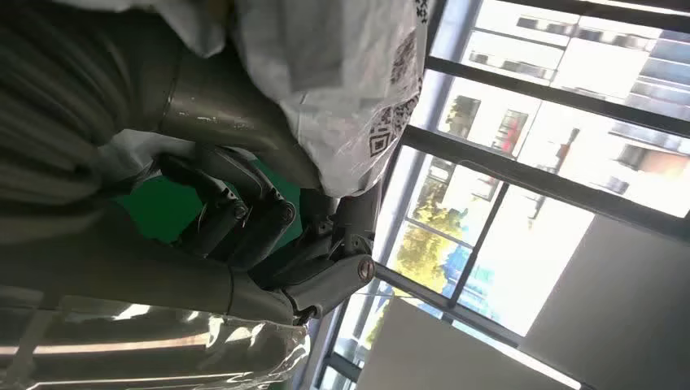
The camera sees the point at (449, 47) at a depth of 241 cm.
